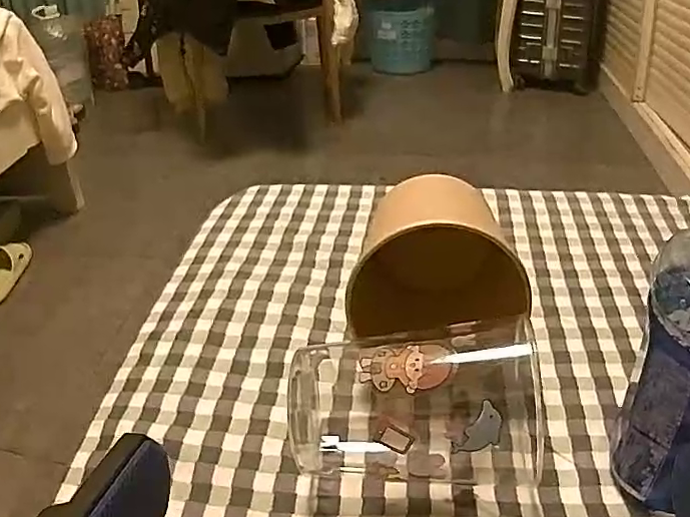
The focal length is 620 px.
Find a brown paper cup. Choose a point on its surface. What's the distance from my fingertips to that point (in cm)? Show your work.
Where the fingertips would meet: pixel (418, 427), depth ≈ 13.1 cm
Brown paper cup: pixel (439, 265), depth ≈ 31.9 cm
Forward = object depth - fingertip depth = 31.9 - 13.1 = 18.8 cm
Right of the fingertips ≈ 1.0 cm
Down from the fingertips ≈ -3.5 cm
Straight-line distance = √(forward² + right² + down²) = √(18.8² + 1.0² + (-3.5)²) = 19.1 cm
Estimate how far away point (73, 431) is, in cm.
89.0
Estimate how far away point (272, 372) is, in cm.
30.8
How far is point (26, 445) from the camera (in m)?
0.85
